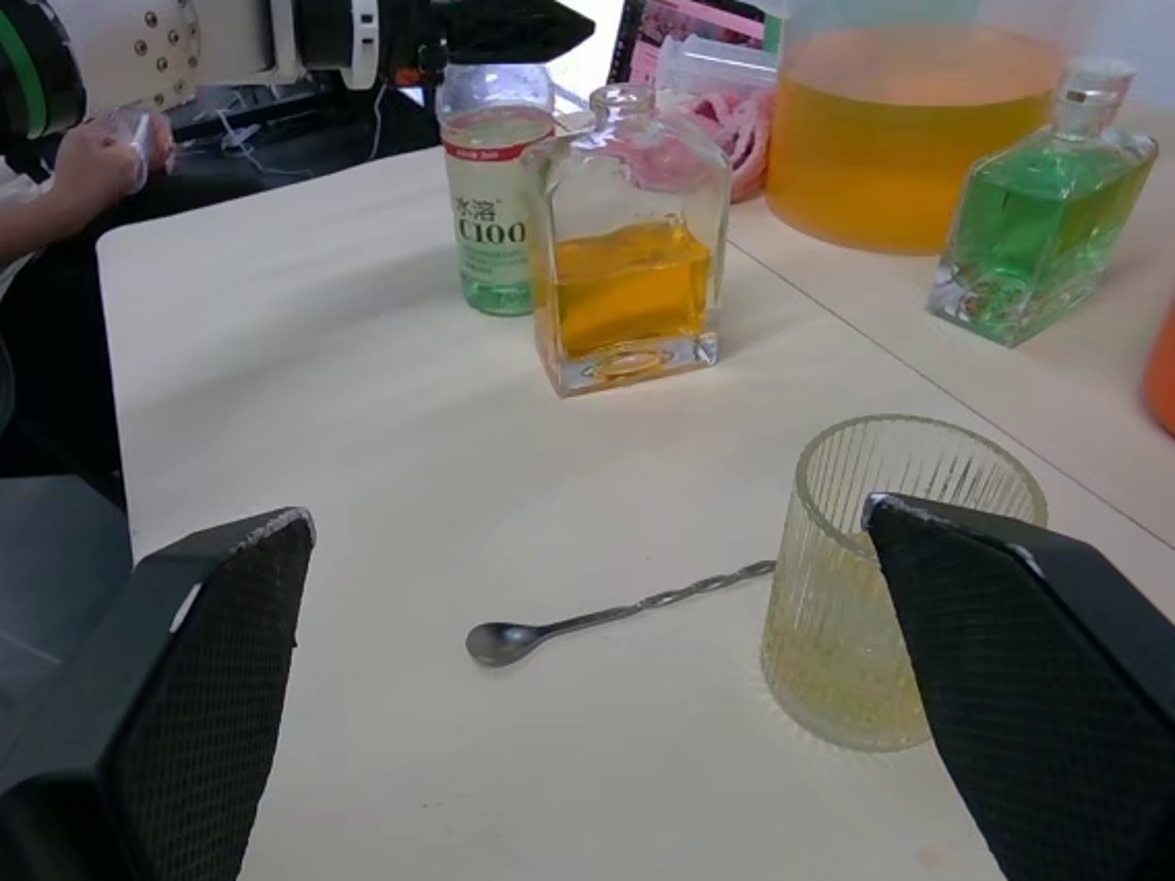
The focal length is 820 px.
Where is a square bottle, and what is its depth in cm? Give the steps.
Position in the image: (631, 267)
Endpoints: (629, 87), (629, 383)
Apparent size = 383 - 87 = 296 px
Physical size ~ 14.3 cm
Depth = focal length * physical size / apparent size = 820 * 14.3 / 296 = 39.6 cm
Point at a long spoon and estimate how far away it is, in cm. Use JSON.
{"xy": [617, 611], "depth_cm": 32.3}
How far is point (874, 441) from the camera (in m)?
0.263
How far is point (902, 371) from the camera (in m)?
0.423
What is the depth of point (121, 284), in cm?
55.4
